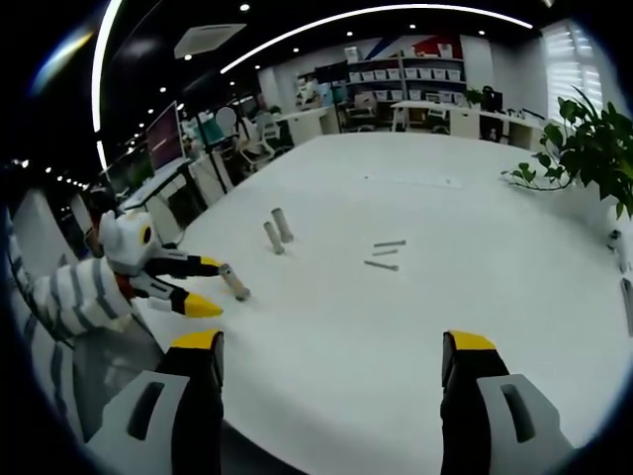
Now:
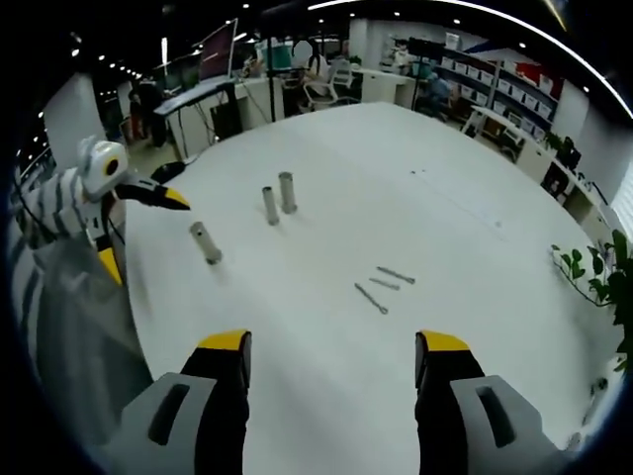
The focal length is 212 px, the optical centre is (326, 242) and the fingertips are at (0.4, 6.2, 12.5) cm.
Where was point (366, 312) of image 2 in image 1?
[381, 276]
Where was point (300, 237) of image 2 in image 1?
[305, 254]
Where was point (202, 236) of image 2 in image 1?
[230, 274]
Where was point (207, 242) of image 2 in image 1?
[235, 281]
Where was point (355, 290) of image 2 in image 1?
[366, 265]
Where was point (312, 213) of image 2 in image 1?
[306, 235]
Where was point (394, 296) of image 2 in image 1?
[396, 257]
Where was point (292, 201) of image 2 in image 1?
[288, 231]
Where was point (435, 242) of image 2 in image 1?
[407, 213]
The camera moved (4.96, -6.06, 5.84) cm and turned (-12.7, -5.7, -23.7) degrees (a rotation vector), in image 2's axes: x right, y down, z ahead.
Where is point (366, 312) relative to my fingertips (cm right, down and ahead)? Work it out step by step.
Match in image 1: (381, 276)
Lens distortion: small
Corrected for the turn = (381, 276) rotated by (12.7, 5.7, 23.7) degrees = (393, 254)
Disparity in y = 254 - 312 = -58 px
Pixels from centre = 254 - 242 = 12 px
Depth = (focal length · move down - pixels from centre · move ahead) / disparity = (212 · (-6.06) - 12 · 5.84) / (-58) = (-1284.72 - 70.08) / (-58) = -1354.8 / (-58) = 23.4 cm
Right of the camera ≈ 4.7 cm
Down from the camera ≈ 8.0 cm
Offset = (right, down, depth) - fingertips = (4.7, 8.0, 23.4) - (0.4, 6.2, 12.5) = (4.3, 1.8, 10.9) cm
Between the fingers? no
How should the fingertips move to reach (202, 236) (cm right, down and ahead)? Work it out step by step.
Match in image 1: (230, 274)
Lens distortion: too large to triangulate
Estimated depth ≈ 22.5 cm
Right of the camera ≈ -15.1 cm
Down from the camera ≈ -0.8 cm
Offset = (right, down, depth) - fingertips = (-15.1, -0.8, 22.5) - (0.4, 6.2, 12.5) = (-15.5, -7.0, 10.0) cm
Between the fingers? no
